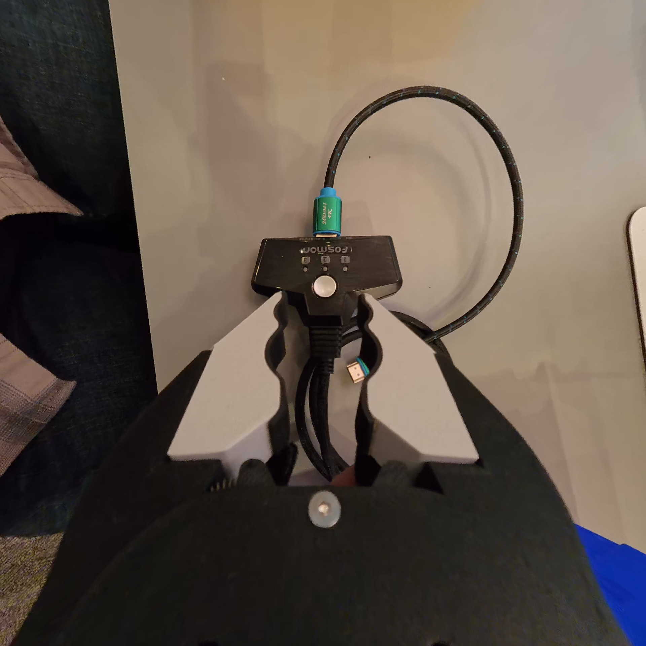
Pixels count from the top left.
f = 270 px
- Give me the range from the camera to the black switch at [326, 267]. Answer in a sentence.
- The scene depth at the black switch at [326, 267] is 17.2 cm.
- What's the as-the-crow-flies distance from the loose HDMI connector at [356, 372] to the grey table at [223, 175]? Answer in a sentence.
- A straight line from the loose HDMI connector at [356, 372] to the grey table at [223, 175] would be 17.4 cm long.
- Estimate how far from the lens the green-shelled plug at [327, 217] is. Answer in a sentence.
- From where the picture was taken, the green-shelled plug at [327, 217] is about 18.5 cm away.
- Assess if the loose HDMI connector at [356, 372] is at a larger distance from the camera than the spot at [537, 284]. Yes or no?
- No
- Give an estimate of the distance between the black switch at [326, 267] and the spot at [413, 418]. Answer in a sentence.
- The direct distance between the black switch at [326, 267] and the spot at [413, 418] works out to 12.0 cm.
- What's the camera's distance to the spot at [112, 110]? Answer in a sentence.
- Relative to the camera, the spot at [112, 110] sits at a depth of 21.7 cm.
